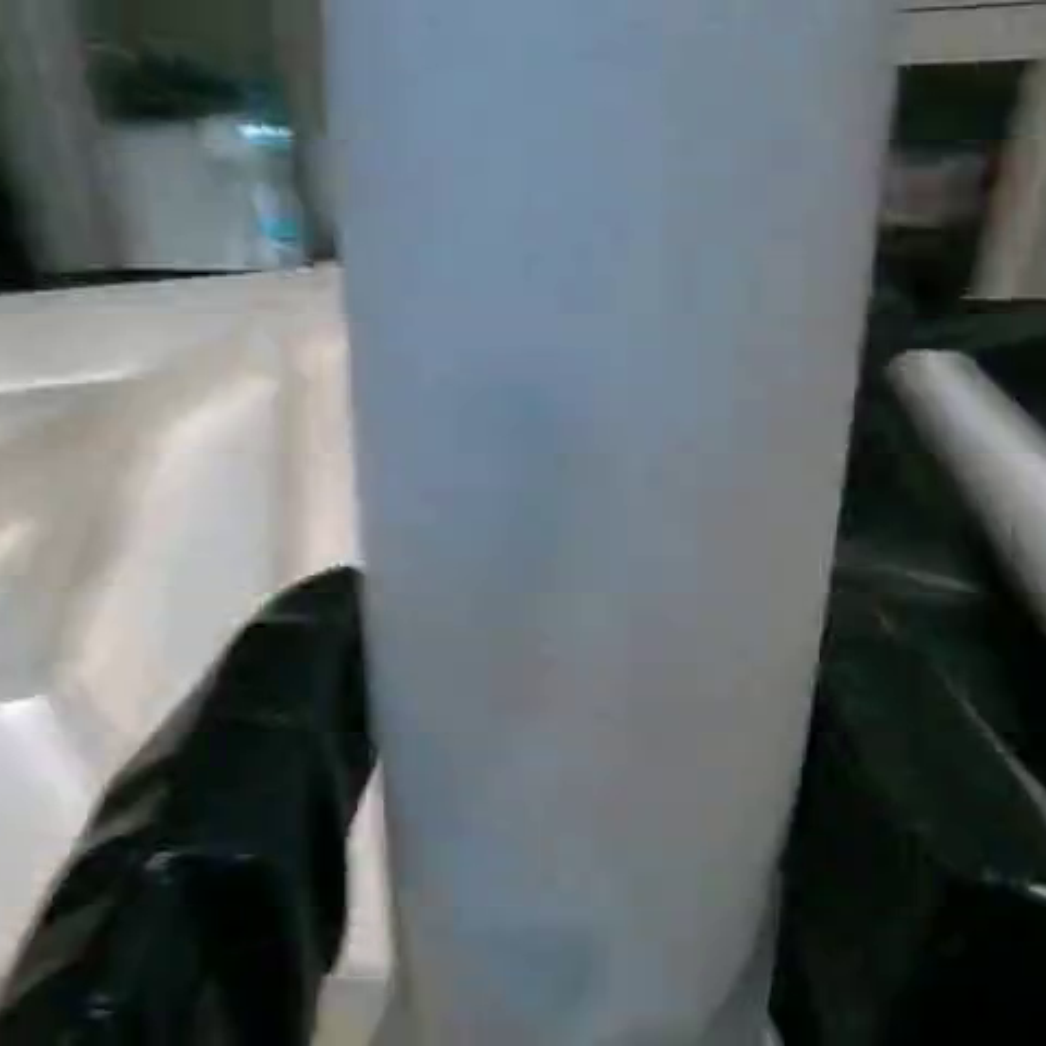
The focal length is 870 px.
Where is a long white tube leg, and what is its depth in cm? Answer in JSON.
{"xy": [611, 197], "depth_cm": 5.3}
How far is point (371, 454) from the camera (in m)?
0.07
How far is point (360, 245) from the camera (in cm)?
6.4
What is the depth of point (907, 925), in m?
0.06
